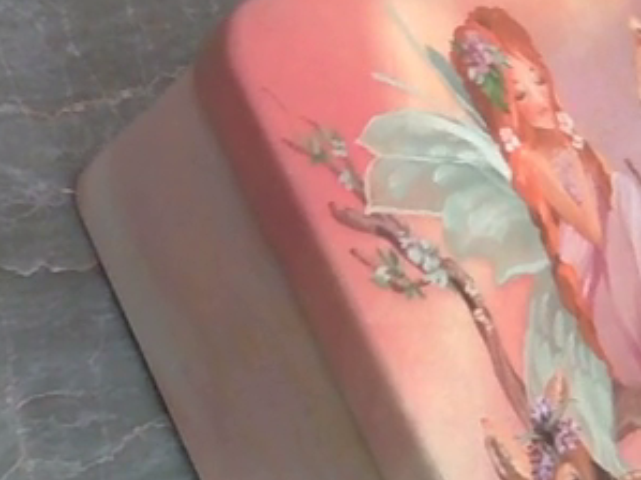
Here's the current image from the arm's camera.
[request] Tell me the distance between the spot at (404, 361) and the tin at pixel (476, 264). In inches, please. Just the number.
[reply] 1.2
[request] Determine whether the spot at (483, 406) is located at a distance greater than 3.5 in from the camera. Write 1 for yes and 0 for no.
[reply] 1
[request] Camera-to-tin at pixel (476, 264) range? In inches, please. Just the number.
[reply] 6.9
[request] What's the distance to the spot at (123, 93) from the camera position? In inches, please. Just the number.
[reply] 9.3
[request] Does the spot at (404, 361) or the spot at (82, 125) sit farther from the camera?
[reply] spot at (82, 125)
